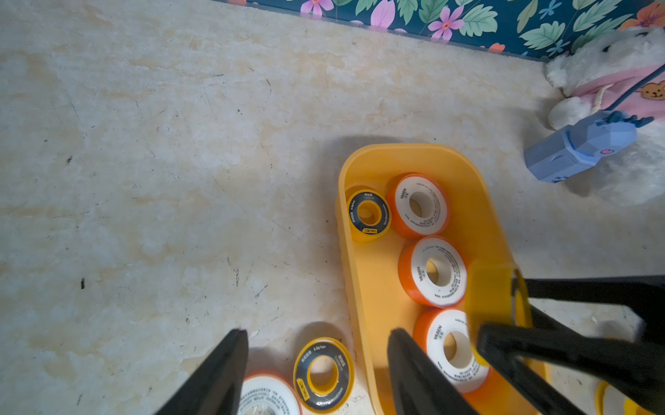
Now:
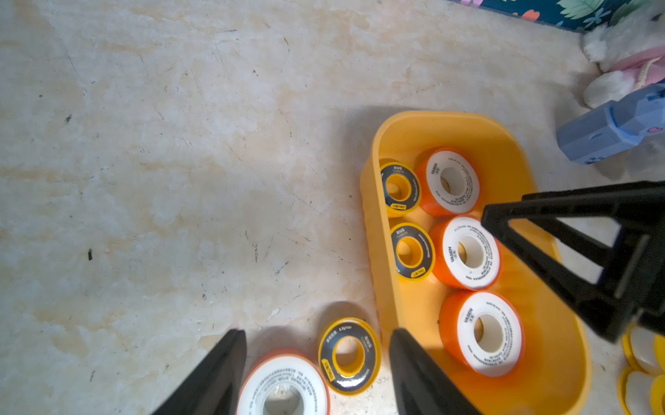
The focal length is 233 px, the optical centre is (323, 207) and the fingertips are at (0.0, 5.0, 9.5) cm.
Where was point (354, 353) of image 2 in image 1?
[329, 372]
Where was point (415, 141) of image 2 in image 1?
[384, 169]
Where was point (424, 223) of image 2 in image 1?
[395, 245]
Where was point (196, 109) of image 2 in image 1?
[185, 146]
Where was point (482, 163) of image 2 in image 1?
[448, 187]
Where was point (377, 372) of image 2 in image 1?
[350, 391]
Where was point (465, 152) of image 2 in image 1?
[432, 177]
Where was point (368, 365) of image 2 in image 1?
[341, 383]
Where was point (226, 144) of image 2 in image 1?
[211, 177]
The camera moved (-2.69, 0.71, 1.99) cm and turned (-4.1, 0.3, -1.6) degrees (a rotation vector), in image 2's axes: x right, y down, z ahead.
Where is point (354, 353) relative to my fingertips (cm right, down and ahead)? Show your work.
In image 1: (329, 372)
Lens distortion: small
Without the rotation = (329, 372) rotated by (4.1, -0.3, 1.6) degrees = (323, 348)
Disparity in x = 323 − 354 = -31 px
Pixels from centre = 323 − 323 = 0 px
Depth = (focal length × move right − pixels from centre × move ahead) ÷ disparity = (233 × (-2.69) − 0 × 1.99) ÷ (-31) = (-626.77 − 0) ÷ (-31) = -626.77 ÷ (-31) = 20.2 cm
Right of the camera ≈ 2.7 cm
Down from the camera ≈ 11.9 cm
Offset = (right, down, depth) − fingertips = (2.7, 11.9, 20.2) − (0.0, 5.0, 9.5) = (2.7, 6.9, 10.7) cm
Between the fingers? no
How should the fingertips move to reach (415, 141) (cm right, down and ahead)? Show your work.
In image 1: (384, 169)
Lens distortion: small
Without the rotation = (384, 169) rotated by (4.1, -0.3, 1.6) degrees = (385, 153)
Disparity in x = 385 − 415 = -30 px
Pixels from centre = 385 − 323 = 62 px
Depth = (focal length × move right − pixels from centre × move ahead) ÷ disparity = (233 × (-2.69) − 62 × 1.99) ÷ (-30) = (-626.77 − 123.38) ÷ (-30) = -750.15 ÷ (-30) = 25.0 cm
Right of the camera ≈ 9.9 cm
Down from the camera ≈ -6.7 cm
Offset = (right, down, depth) − fingertips = (9.9, -6.7, 25.0) − (0.0, 5.0, 9.5) = (9.9, -11.7, 15.5) cm
Between the fingers? no
